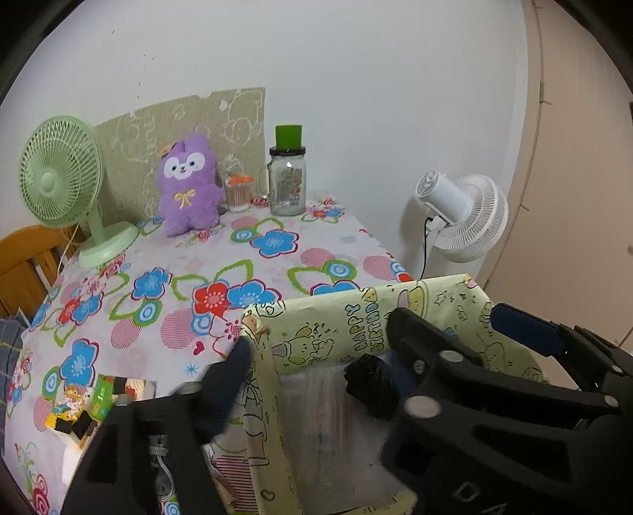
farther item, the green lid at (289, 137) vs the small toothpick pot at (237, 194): The small toothpick pot
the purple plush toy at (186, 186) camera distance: 40.3 centimeters
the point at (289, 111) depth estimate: 48.2 centimeters
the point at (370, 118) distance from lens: 54.4 centimeters
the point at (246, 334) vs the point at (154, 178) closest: The point at (246, 334)
